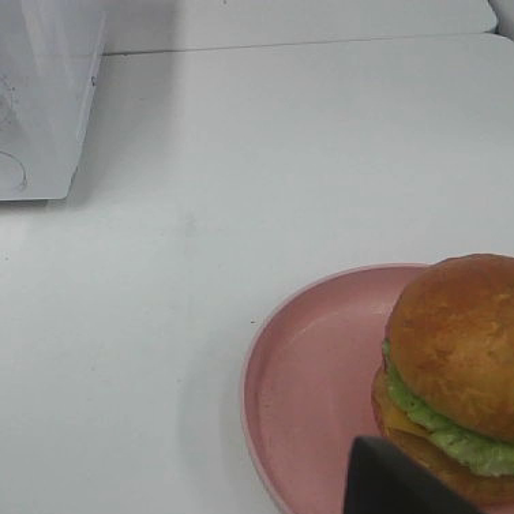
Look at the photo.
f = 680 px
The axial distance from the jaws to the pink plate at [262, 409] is 24 cm.
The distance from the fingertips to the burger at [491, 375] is 23 cm.
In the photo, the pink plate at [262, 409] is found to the right of the gripper.
